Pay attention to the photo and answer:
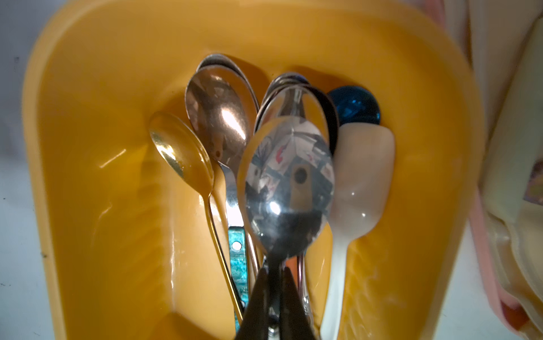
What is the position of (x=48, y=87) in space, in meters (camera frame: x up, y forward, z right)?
(0.028, 0.071, -0.082)

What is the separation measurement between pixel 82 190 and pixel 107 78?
0.05 metres

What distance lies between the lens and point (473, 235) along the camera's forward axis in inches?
5.16

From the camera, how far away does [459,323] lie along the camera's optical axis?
0.14m

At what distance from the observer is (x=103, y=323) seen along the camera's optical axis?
0.350 feet

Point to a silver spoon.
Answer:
(289, 182)

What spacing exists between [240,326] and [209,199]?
3.16 inches

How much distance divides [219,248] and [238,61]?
0.383 ft

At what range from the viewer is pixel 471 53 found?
4.32 inches

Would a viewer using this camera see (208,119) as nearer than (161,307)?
Yes

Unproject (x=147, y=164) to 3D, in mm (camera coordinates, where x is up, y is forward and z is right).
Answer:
(3, 126, -81)

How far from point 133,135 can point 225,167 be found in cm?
5.6

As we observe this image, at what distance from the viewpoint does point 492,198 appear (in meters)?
0.12

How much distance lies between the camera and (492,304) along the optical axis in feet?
0.46

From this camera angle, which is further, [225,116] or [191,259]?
[191,259]

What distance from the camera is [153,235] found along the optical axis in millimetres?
135

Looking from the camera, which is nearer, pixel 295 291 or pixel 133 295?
pixel 295 291

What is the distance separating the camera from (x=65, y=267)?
86 mm
